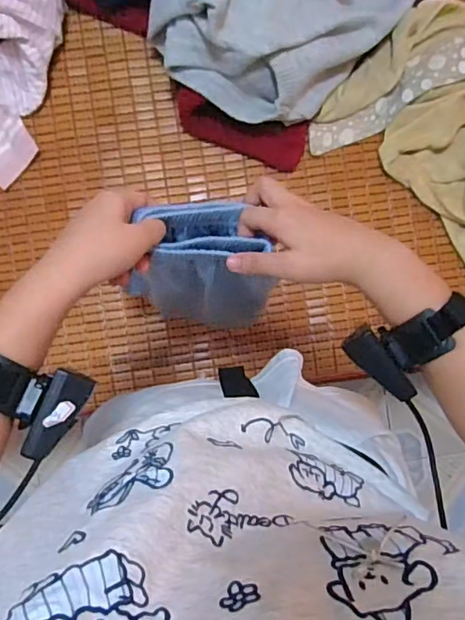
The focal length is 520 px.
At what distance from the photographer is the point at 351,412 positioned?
0.502 metres

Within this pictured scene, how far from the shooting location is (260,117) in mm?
812

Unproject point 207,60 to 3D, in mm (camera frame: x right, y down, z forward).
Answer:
(-37, -346, 781)

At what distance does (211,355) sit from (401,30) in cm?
58.1

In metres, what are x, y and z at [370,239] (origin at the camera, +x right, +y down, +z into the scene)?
(0.108, -0.051, 0.416)

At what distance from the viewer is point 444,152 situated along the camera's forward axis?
0.882m

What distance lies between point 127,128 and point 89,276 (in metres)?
0.551

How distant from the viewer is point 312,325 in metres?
0.861

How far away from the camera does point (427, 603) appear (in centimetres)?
19.9

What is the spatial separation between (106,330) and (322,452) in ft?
1.676

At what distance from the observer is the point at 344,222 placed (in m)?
0.426

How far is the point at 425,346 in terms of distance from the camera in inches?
16.01

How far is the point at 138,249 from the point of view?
0.410 meters

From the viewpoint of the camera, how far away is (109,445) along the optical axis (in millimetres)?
386

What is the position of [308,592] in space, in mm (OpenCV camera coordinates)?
(33, 122, 213)

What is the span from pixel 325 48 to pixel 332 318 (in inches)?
15.69
